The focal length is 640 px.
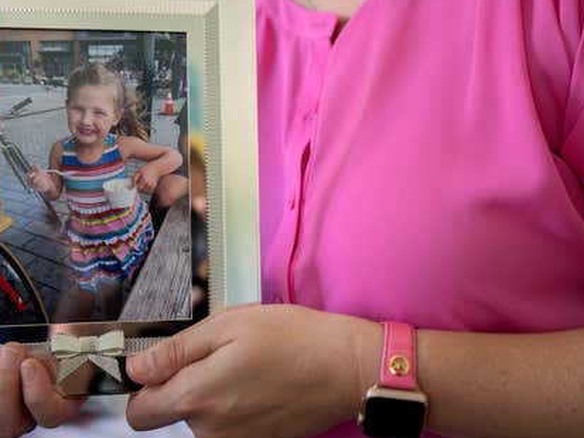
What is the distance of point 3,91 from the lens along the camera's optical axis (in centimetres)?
52

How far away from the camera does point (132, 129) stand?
53 centimetres

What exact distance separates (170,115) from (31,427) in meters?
0.29

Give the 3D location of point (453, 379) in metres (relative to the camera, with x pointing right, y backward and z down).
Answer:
(0.12, -0.48, 0.12)

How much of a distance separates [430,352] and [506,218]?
123 mm

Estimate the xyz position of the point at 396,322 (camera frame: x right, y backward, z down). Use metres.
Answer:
(0.08, -0.50, 0.08)

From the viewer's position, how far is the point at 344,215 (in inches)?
21.4

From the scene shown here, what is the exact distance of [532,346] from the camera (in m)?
0.49

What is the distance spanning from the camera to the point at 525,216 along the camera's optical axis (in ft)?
1.67

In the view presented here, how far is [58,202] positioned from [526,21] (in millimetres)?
419

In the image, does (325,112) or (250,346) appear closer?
(250,346)

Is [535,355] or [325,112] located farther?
[325,112]

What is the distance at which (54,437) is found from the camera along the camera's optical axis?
4.29 feet

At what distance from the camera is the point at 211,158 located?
0.55m

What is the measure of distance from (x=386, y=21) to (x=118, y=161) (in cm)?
27

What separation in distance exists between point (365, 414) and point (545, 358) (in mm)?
139

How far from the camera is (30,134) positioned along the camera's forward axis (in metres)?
0.52

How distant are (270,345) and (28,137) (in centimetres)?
26

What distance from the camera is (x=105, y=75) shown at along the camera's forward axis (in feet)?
1.74

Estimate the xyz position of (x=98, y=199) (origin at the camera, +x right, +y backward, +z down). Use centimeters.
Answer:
(-16, -53, -2)
